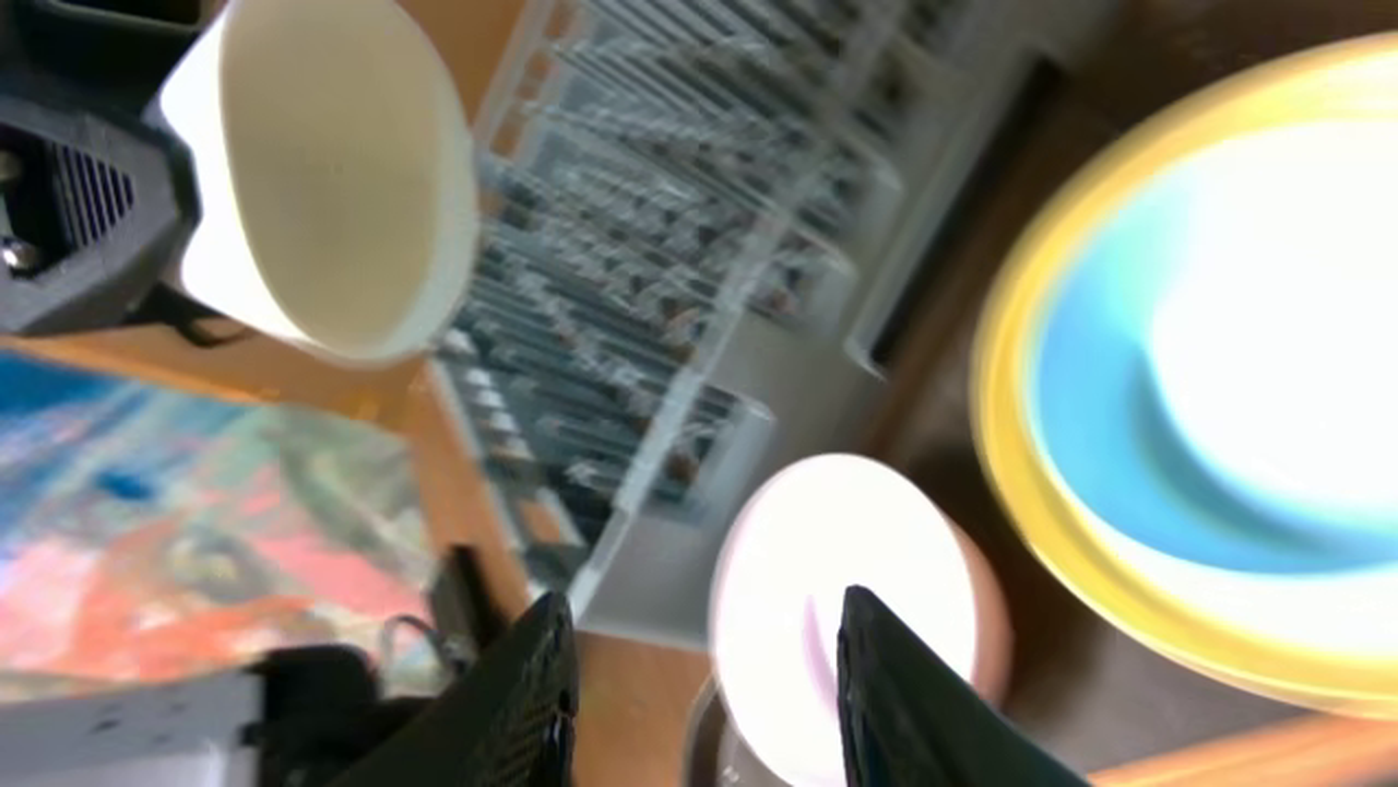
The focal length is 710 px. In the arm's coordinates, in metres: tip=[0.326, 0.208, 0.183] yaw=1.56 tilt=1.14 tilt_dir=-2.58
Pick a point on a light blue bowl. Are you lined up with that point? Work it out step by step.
Light blue bowl: at (1108, 444)
Where the gripper would land if lowered straight down: (1193, 694)
Error right in the picture ≈ 0.000 m
Error up in the picture ≈ 0.074 m
Picture right, in the arm's axes = (cos(yaw), sin(yaw)) = (cos(1.56), sin(1.56)) = (0.011, 1.000)
Picture up, in the arm's axes = (-sin(yaw), cos(yaw)) = (-1.000, 0.011)
Move = error right × picture right + error up × picture up = 0.000 × (0.011, 1.000) + 0.074 × (-1.000, 0.011) = (-0.074, 0.001) m
New position = tip + move = (0.326, 0.208) + (-0.074, 0.001) = (0.252, 0.209) m
Length of the move = √((-0.074)² + 0.001²) = 0.074 m
Lined up (within 0.02 m)? 0.074 ≥ 0.02, so no
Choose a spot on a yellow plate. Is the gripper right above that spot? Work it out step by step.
Yellow plate: at (1333, 84)
Where the gripper would land if lowered straight down: (1193, 694)
Error right in the picture ≈ 0.084 m
Error up in the picture ≈ 0.161 m
Picture right, in the arm's axes = (cos(yaw), sin(yaw)) = (cos(1.56), sin(1.56)) = (0.011, 1.000)
Picture up, in the arm's axes = (-sin(yaw), cos(yaw)) = (-1.000, 0.011)
Move = error right × picture right + error up × picture up = 0.084 × (0.011, 1.000) + 0.161 × (-1.000, 0.011) = (-0.160, 0.086) m
New position = tip + move = (0.326, 0.208) + (-0.160, 0.086) = (0.166, 0.294) m
Length of the move = √((-0.160)² + 0.086²) = 0.182 m
Lined up (within 0.02 m)? 0.182 ≥ 0.02, so no
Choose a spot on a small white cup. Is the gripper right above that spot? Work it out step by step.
Small white cup: at (309, 101)
Where the gripper would land if lowered straight down: (1193, 694)
Error right in the picture ≈ -0.062 m
Error up in the picture ≈ 0.112 m
Picture right, in the arm's axes = (cos(yaw), sin(yaw)) = (cos(1.56), sin(1.56)) = (0.011, 1.000)
Picture up, in the arm's axes = (-sin(yaw), cos(yaw)) = (-1.000, 0.011)
Move = error right × picture right + error up × picture up = -0.062 × (0.011, 1.000) + 0.112 × (-1.000, 0.011) = (-0.113, -0.061) m
New position = tip + move = (0.326, 0.208) + (-0.113, -0.061) = (0.213, 0.147) m
Length of the move = √((-0.113)² + (-0.061)²) = 0.128 m
Lined up (within 0.02 m)? 0.128 ≥ 0.02, so no
